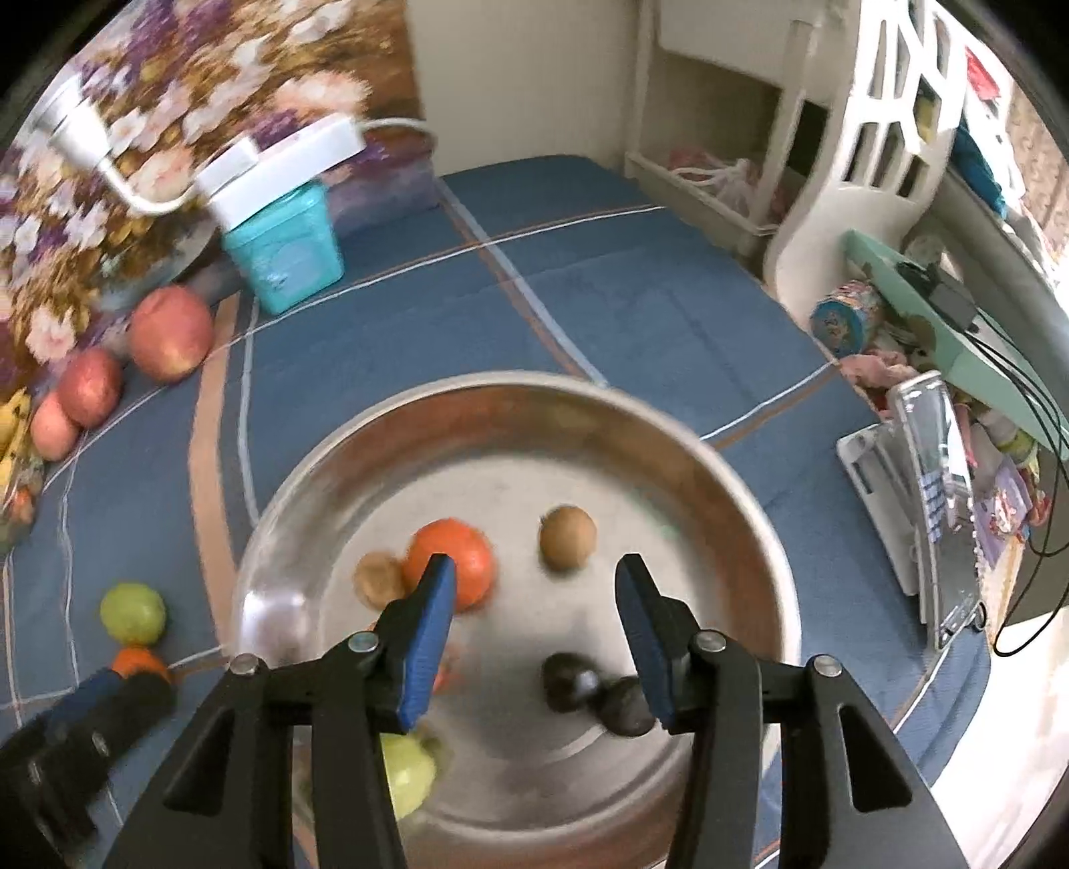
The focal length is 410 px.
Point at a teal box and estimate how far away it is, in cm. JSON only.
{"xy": [287, 255], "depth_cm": 23.1}
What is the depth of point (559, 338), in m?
0.24
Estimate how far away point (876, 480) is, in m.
0.19
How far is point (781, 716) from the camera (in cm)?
6.2
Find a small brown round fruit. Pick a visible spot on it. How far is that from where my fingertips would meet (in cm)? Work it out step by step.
Where the fingertips would meet: pixel (536, 572), depth ≈ 12.9 cm
Small brown round fruit: pixel (569, 532), depth ≈ 16.9 cm
Ahead = object depth - fingertip depth = 16.9 - 12.9 = 4.0 cm
Right of the fingertips ≈ 1.4 cm
Down from the fingertips ≈ -0.6 cm
Total distance = √(ahead² + right² + down²) = √(4.0² + 1.4² + (-0.6)²) = 4.3 cm
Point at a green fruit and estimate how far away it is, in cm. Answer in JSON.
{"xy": [409, 767], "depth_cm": 11.3}
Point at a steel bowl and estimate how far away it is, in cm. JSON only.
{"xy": [532, 785], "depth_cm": 13.1}
